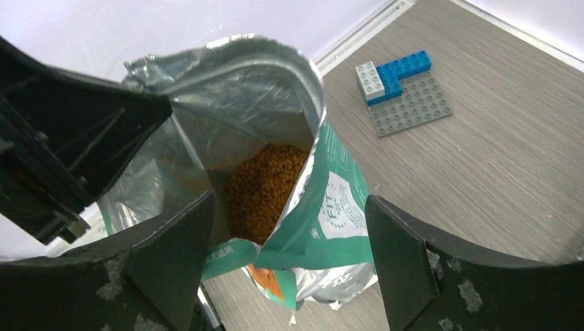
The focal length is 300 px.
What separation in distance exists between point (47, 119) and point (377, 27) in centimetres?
62.8

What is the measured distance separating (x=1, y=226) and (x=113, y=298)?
0.650 m

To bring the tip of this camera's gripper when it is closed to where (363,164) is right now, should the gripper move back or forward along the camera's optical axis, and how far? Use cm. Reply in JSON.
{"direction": "forward", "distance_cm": 36.4}

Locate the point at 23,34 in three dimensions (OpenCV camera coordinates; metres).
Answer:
(-0.323, -0.157, 0.353)

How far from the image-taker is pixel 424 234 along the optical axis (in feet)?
0.302

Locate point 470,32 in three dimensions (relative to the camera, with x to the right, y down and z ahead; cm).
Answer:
(33.2, -25.1, 55.2)

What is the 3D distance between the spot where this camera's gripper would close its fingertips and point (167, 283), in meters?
0.069

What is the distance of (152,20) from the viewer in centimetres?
42.5

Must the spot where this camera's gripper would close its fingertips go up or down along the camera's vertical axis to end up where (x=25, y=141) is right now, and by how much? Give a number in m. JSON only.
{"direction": "up", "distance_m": 0.026}

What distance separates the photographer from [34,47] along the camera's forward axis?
1.208 feet

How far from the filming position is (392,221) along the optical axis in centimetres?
10.9

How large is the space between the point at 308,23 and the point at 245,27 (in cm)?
14.3

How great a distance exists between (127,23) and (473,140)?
0.549m

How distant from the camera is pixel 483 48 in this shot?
0.533m

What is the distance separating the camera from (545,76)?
486 mm

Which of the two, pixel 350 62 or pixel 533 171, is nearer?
pixel 533 171

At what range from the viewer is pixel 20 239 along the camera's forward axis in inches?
21.76

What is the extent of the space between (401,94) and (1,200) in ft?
1.770

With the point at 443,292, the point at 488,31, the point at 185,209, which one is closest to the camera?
the point at 443,292

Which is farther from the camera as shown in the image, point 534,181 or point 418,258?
point 534,181

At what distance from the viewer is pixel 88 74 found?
0.426 metres

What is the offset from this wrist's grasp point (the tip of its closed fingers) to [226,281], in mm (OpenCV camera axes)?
(-110, 177, 353)

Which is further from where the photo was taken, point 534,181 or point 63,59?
point 534,181

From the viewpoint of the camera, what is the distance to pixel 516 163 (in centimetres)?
45.0

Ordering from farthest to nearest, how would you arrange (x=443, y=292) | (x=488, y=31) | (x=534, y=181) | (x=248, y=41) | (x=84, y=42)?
(x=488, y=31), (x=534, y=181), (x=84, y=42), (x=248, y=41), (x=443, y=292)

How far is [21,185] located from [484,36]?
67.2 centimetres

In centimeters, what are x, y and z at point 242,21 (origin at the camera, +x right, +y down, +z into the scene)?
(-8.7, -24.9, 50.9)
